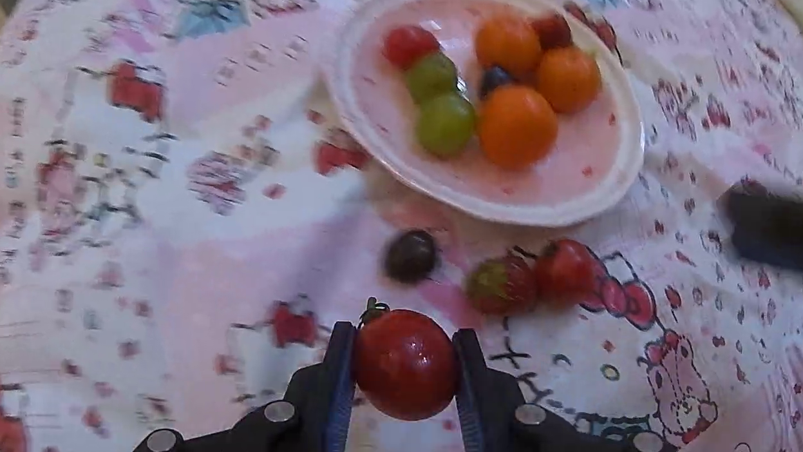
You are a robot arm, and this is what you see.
From the lens, the white plate is about 18 centimetres away.
Going straight from the white plate at (529, 211) to the red cherry tomato at (406, 365) covers 11 centimetres.
The pink cartoon-print cloth sits 17 centimetres from the camera.
The 3D distance between the dark grape at (411, 254) and the pink cartoon-print cloth at (143, 211) comes to 14 centimetres.
